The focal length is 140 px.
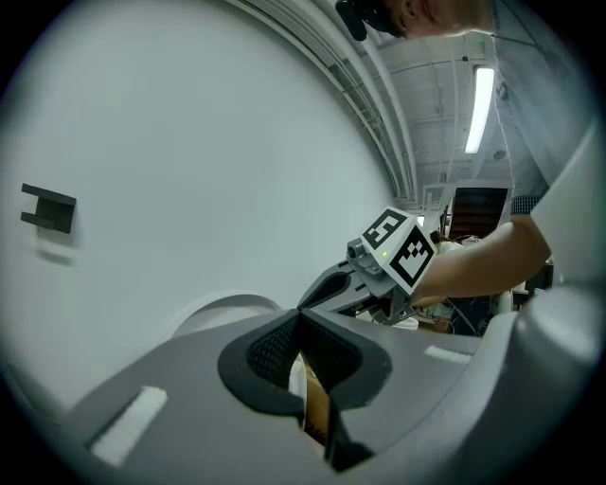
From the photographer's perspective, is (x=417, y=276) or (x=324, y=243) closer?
(x=417, y=276)

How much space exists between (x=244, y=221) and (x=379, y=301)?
1.423ft

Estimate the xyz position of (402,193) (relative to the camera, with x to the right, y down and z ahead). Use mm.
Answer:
(1892, -907, 2263)

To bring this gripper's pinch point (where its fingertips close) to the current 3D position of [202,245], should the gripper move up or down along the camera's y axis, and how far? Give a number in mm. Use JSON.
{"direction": "up", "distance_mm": 44}

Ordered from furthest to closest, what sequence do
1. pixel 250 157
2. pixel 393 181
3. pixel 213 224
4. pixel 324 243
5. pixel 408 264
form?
pixel 393 181 > pixel 324 243 > pixel 250 157 > pixel 213 224 > pixel 408 264

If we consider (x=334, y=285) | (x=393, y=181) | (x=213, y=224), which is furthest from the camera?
(x=393, y=181)

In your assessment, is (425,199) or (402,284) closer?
(402,284)

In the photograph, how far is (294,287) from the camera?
0.64m

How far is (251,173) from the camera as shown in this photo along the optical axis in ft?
1.51

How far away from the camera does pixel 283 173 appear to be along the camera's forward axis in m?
0.57

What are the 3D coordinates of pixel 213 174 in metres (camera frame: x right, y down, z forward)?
(-0.265, -0.205, 0.370)

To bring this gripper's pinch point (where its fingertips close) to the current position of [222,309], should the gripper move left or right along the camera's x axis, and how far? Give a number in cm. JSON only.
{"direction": "left", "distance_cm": 16.6}

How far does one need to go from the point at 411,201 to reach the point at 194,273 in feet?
10.91

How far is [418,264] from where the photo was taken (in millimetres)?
129

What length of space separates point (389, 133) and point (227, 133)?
1589mm

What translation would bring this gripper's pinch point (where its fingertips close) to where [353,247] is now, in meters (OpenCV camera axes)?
(0.063, -0.046, 0.078)

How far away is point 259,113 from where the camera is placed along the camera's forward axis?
47.8 cm

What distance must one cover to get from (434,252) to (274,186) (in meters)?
0.54

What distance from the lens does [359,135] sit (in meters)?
1.21

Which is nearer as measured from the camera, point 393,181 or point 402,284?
point 402,284

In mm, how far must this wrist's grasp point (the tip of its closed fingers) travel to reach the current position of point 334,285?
119

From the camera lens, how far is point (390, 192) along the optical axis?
2140 mm

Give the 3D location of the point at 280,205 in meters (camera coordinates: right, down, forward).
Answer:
(-0.083, -0.151, 0.564)

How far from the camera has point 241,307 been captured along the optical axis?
0.29 meters

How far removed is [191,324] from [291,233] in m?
0.48

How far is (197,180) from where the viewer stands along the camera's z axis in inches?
13.31

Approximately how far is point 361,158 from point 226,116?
1.24 metres
